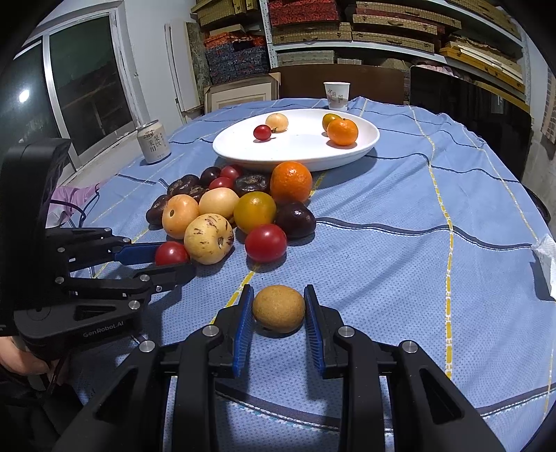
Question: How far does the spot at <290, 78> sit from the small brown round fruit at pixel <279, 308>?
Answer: 1527 mm

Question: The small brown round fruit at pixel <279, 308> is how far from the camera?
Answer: 107 mm

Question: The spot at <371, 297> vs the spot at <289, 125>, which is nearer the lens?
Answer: the spot at <371, 297>

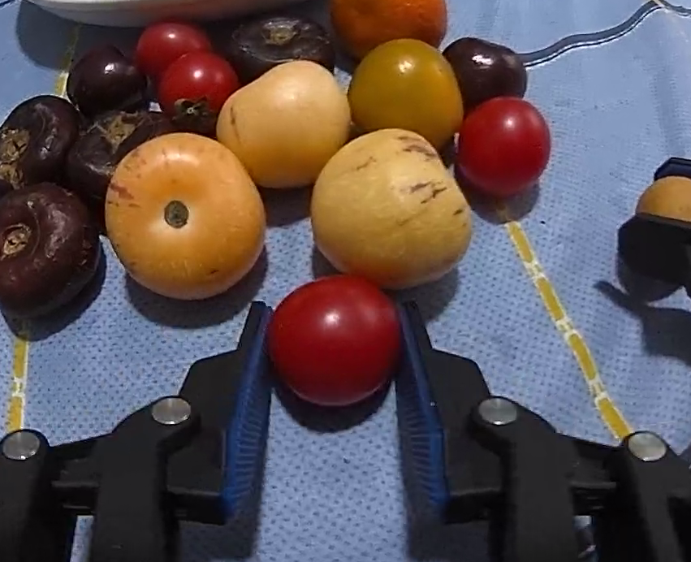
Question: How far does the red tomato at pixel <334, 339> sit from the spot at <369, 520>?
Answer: 45 mm

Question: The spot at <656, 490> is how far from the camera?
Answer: 61 mm

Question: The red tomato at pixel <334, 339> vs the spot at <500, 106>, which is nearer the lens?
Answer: the red tomato at pixel <334, 339>

